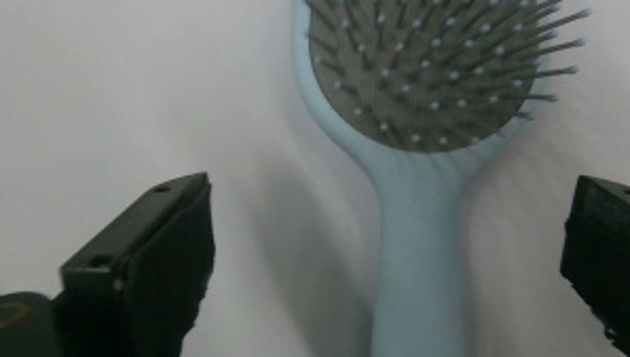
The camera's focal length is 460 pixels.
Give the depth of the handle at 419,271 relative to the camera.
~0.123 m.
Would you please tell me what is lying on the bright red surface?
The surface is actually whitish, with a hairbrush on it.
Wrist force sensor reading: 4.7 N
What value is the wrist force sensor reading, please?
The wrist force sensor reads 4.7 N.
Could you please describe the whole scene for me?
A light blue hairbrush with a grey, bristled pad lies on a plain, pale surface. Dark gripper fingers reach in from the left and right edges of the photo, on either side of the brush.
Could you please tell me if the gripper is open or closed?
The gripper is open.
